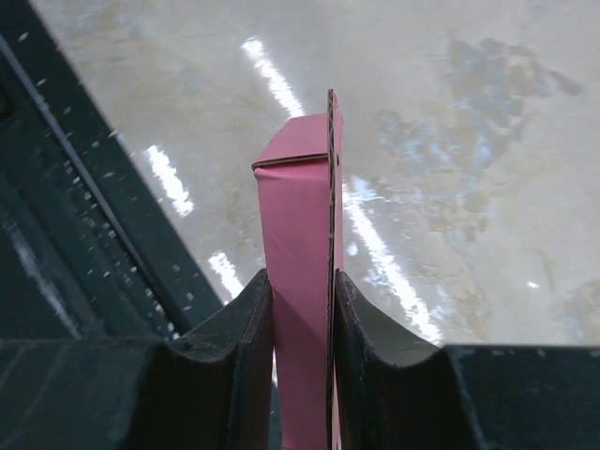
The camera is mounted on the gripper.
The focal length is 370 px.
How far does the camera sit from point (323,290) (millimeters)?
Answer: 113 millimeters.
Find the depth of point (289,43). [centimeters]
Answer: 28.8 centimeters.
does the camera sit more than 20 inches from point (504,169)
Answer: No.
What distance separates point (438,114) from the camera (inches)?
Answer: 11.5 inches.
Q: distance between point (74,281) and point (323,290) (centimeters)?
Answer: 24.5 centimeters.
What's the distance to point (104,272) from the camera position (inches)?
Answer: 11.0 inches.
